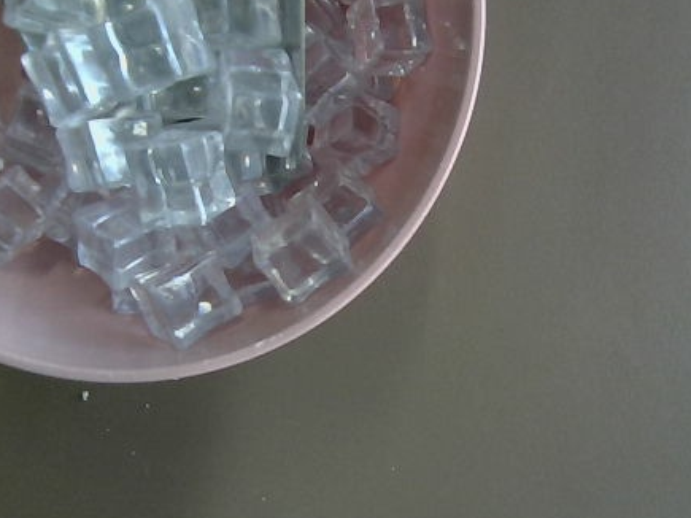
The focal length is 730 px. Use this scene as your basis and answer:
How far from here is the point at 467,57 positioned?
7.96 inches

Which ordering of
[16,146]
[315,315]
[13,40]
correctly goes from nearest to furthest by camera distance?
[315,315] < [16,146] < [13,40]

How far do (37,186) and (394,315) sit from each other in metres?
0.139

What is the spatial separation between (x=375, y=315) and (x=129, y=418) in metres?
0.109

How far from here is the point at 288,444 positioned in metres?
0.301

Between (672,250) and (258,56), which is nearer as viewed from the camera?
(258,56)

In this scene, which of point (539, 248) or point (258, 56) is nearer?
point (258, 56)

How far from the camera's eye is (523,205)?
29.4 centimetres

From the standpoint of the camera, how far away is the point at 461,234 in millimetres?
295

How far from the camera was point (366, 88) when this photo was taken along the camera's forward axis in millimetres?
250

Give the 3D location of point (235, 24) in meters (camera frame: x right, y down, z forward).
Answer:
(-0.031, -0.066, 0.210)

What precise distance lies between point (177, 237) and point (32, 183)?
0.195ft

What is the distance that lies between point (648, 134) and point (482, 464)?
5.91 inches

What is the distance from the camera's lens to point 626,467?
0.974ft

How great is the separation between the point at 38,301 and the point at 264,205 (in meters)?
0.081

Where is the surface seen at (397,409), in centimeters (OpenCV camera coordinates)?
(2.1, 6.2, 29.9)

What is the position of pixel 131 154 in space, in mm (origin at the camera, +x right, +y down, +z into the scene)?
(-62, -30, 215)

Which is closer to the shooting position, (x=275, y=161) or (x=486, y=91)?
(x=275, y=161)

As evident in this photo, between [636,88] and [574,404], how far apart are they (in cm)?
13.0

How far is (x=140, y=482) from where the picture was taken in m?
0.304

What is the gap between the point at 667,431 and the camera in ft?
0.969

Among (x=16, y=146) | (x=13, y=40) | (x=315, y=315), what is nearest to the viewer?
(x=315, y=315)

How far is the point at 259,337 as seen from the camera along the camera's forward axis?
207 mm
